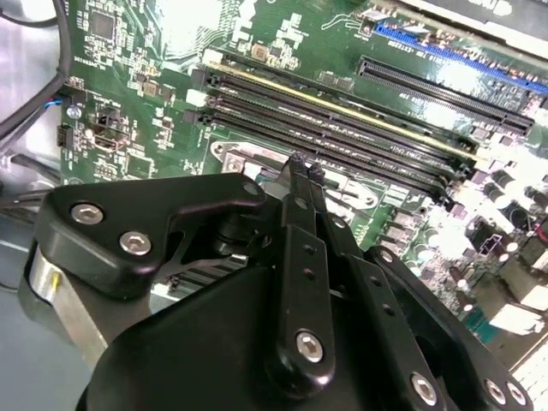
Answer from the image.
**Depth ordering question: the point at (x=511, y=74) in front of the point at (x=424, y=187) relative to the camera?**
Yes.

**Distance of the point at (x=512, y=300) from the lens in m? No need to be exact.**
0.19m.

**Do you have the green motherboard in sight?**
Yes.

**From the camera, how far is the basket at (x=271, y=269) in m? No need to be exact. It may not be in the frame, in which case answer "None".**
None

